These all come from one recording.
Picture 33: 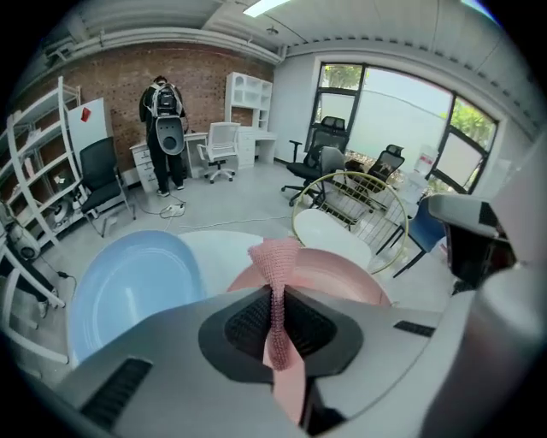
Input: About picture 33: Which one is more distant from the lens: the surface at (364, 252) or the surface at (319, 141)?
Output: Farther: the surface at (319, 141)
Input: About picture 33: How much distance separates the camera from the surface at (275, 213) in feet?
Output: 4.8 feet or so.
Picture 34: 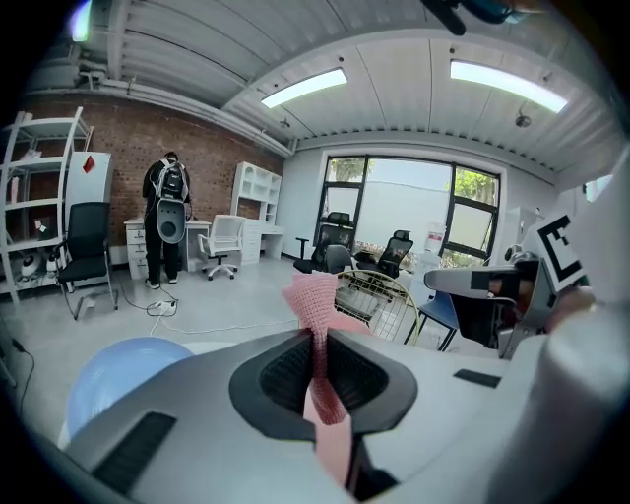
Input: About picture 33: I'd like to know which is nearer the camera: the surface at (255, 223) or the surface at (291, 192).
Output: That's the surface at (255, 223).
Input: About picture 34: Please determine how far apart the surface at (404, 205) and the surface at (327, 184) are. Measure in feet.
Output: 5.4 feet or so.
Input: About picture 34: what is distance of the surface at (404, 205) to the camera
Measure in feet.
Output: I'd estimate 7.8 feet.
